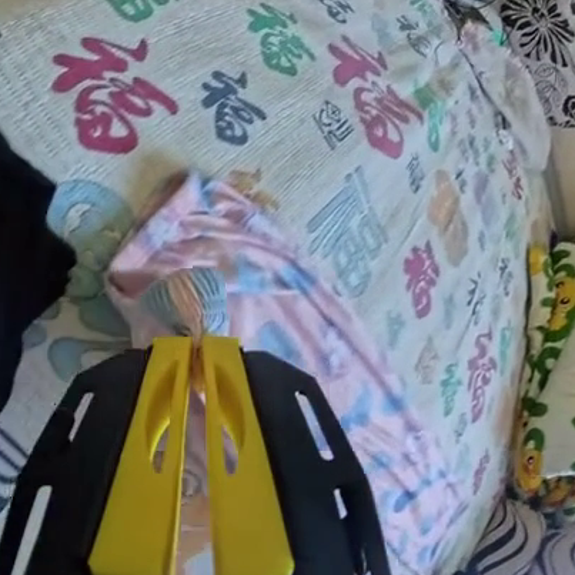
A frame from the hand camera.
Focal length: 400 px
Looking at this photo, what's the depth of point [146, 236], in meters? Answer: Somewhere near 0.364 m.
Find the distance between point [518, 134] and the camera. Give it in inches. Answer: 52.0 in or so.
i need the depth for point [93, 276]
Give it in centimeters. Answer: It's 34.2 cm away.
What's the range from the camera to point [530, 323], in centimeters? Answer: Approximately 142.3 cm.
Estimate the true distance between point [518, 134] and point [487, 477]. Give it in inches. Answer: ~46.6 in
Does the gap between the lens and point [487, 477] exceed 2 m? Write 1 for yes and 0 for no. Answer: 0
